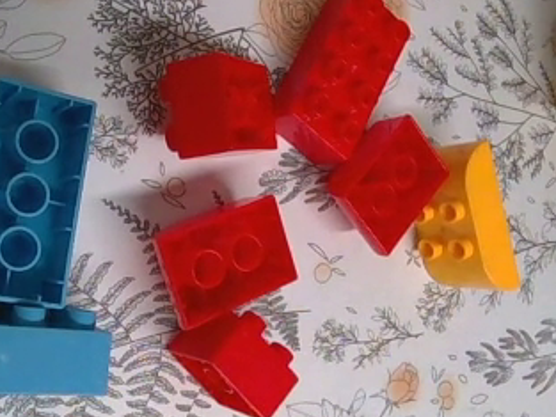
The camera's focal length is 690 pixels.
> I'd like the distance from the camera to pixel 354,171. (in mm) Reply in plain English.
The estimated depth of pixel 354,171 from the camera is 270mm.
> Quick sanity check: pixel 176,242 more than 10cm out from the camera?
Yes.
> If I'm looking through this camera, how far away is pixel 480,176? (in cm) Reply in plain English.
The camera is separated from pixel 480,176 by 29.2cm.
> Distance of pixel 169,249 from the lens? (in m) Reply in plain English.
The depth of pixel 169,249 is 0.223m.
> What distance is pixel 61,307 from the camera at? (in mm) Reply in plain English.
From the viewpoint of this photo, pixel 61,307 is 196mm away.
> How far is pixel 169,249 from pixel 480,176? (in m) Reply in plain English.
In the real scene, pixel 169,249 and pixel 480,176 are separated by 0.136m, point to point.
